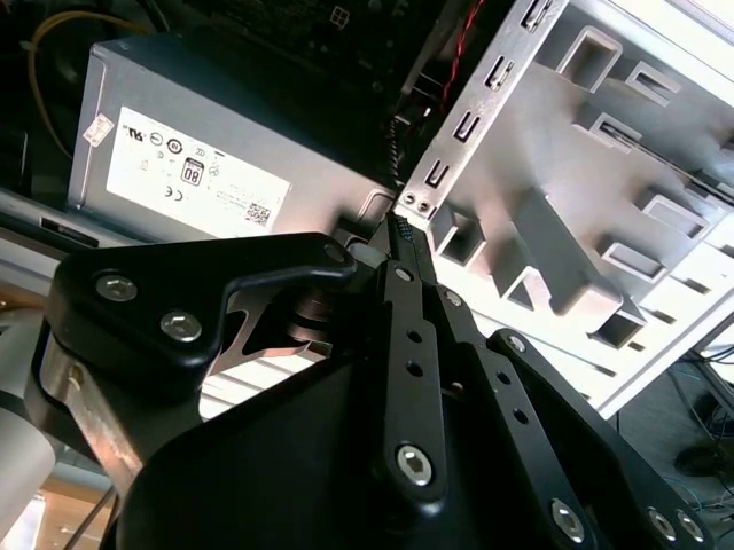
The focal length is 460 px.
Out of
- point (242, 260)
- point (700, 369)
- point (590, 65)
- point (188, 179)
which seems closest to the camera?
point (242, 260)

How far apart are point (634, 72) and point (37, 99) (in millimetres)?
375

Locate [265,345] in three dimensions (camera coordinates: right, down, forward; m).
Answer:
(-0.024, 0.018, 0.110)

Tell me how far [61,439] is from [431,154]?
5.99 inches

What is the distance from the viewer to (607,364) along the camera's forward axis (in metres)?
0.463

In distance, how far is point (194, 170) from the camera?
0.205 meters

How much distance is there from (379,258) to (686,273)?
0.387 metres

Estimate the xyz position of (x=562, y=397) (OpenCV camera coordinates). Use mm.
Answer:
(45, 29, 103)

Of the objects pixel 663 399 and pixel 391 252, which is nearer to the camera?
pixel 391 252

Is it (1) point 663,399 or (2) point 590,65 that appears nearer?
(2) point 590,65

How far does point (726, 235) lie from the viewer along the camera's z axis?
1.251 ft

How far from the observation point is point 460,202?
37.1 centimetres

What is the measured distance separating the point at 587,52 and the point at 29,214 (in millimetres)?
335

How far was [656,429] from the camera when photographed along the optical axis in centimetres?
166.6

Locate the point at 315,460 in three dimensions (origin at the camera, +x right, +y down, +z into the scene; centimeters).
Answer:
(-0.8, 2.9, 6.8)

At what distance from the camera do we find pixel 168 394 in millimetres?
74

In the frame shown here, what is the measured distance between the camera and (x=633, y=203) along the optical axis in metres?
0.363

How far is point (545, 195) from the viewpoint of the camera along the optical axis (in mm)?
363

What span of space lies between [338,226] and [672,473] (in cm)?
219.0

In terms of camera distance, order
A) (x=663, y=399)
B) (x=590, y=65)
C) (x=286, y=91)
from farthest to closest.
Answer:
1. (x=663, y=399)
2. (x=590, y=65)
3. (x=286, y=91)

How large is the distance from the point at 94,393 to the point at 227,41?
0.272 meters

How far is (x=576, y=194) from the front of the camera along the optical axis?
1.184 feet

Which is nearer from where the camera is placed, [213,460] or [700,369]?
[213,460]
